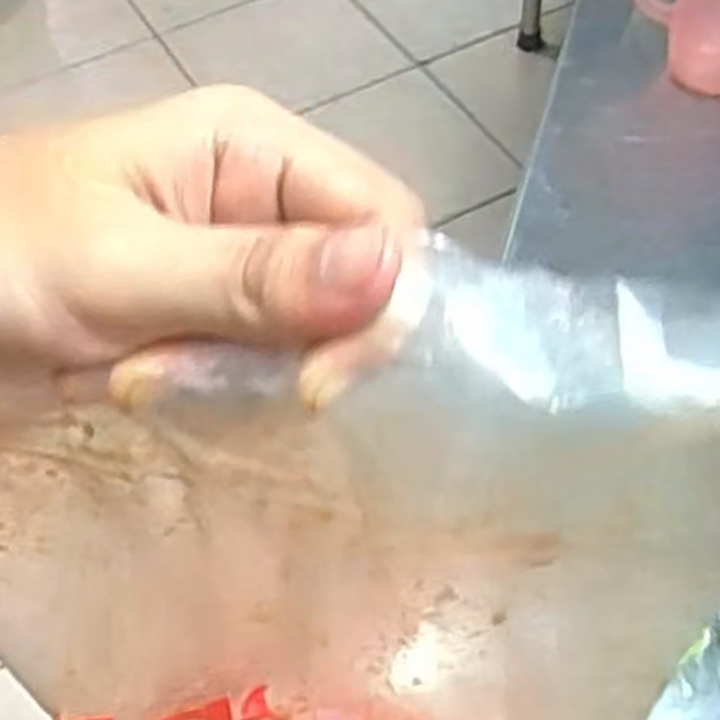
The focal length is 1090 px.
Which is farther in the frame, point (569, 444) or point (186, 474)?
point (186, 474)

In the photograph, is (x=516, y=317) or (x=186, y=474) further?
(x=186, y=474)

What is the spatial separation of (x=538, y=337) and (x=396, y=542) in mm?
59

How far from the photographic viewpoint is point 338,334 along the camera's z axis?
0.633 feet

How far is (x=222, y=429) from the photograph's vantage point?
0.215 meters

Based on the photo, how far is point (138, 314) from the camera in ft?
0.666

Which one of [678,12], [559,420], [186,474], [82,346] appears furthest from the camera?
[678,12]

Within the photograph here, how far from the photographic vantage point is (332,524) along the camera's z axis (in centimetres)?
23.1

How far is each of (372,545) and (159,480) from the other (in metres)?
0.049

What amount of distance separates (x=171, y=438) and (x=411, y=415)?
0.187 ft

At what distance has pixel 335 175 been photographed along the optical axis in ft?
0.679

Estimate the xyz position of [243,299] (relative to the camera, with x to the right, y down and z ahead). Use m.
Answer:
(-0.021, -0.011, 0.194)

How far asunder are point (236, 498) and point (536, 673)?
0.268ft

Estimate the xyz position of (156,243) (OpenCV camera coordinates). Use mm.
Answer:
(-38, -22, 202)

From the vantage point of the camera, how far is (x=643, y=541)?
0.701 feet

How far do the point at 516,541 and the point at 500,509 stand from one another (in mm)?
13

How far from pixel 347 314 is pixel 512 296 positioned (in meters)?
0.029

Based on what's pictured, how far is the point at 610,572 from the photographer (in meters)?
0.224

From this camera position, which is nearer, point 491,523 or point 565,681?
point 491,523

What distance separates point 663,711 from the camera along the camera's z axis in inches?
18.95

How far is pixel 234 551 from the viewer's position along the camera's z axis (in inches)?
10.31

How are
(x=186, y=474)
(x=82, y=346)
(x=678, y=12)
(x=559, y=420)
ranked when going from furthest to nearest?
(x=678, y=12) > (x=186, y=474) > (x=82, y=346) > (x=559, y=420)

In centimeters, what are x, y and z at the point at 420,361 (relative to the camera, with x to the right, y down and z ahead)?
(1.0, 0.0, 18.9)
